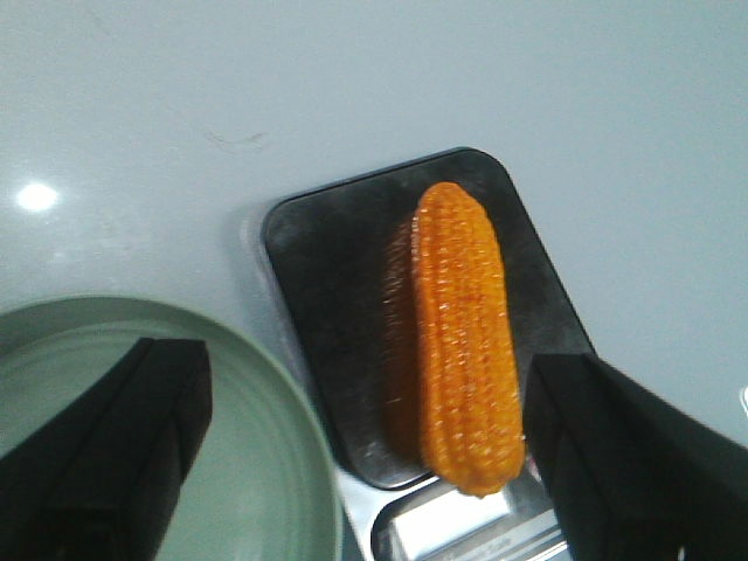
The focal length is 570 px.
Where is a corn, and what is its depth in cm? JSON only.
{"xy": [471, 411], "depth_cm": 22.4}
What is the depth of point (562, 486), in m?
0.089
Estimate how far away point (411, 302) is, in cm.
27.1
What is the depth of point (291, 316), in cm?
25.4
